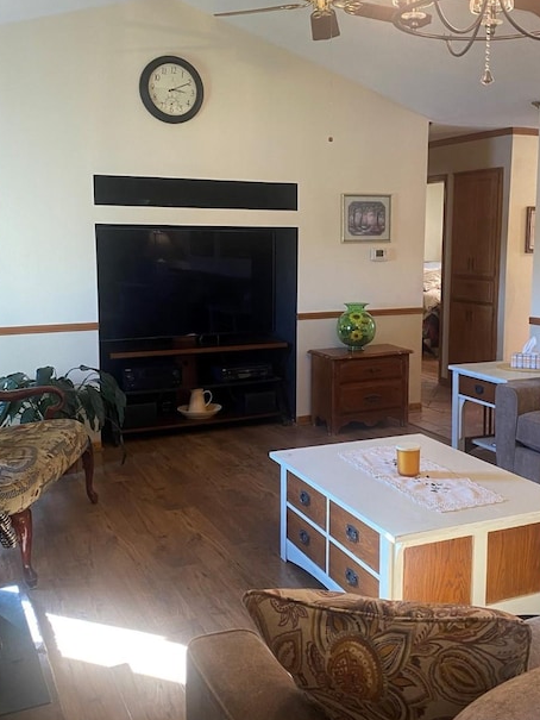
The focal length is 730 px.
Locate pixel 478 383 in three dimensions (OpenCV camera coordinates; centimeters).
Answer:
(130, 15, 448)

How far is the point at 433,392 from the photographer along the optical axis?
680 cm

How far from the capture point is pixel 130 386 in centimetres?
501

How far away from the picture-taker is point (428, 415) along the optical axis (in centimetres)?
587

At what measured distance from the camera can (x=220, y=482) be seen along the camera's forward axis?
4.29 m

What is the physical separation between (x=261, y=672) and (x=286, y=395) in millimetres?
4206

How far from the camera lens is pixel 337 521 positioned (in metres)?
2.81

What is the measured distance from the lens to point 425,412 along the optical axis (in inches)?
236

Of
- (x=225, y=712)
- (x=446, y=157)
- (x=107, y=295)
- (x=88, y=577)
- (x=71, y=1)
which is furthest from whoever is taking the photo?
(x=446, y=157)

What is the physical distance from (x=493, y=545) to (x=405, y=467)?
47cm

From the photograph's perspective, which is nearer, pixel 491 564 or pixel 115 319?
pixel 491 564

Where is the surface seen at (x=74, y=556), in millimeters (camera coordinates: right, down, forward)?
(-872, 874, 3358)

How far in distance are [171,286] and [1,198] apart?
126cm

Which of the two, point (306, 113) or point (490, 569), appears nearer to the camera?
point (490, 569)

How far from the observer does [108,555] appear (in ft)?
11.1

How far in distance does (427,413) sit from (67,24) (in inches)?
152

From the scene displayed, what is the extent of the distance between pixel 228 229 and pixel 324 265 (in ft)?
2.60

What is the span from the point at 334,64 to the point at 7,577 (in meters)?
3.94

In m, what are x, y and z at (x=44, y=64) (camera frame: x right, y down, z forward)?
(-1.38, -1.81, 4.46)

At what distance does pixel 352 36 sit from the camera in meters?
4.54

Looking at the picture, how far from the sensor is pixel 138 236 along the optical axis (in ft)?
16.3

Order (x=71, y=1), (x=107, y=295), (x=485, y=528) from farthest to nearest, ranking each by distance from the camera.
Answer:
(x=107, y=295)
(x=71, y=1)
(x=485, y=528)

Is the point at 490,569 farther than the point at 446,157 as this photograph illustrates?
No
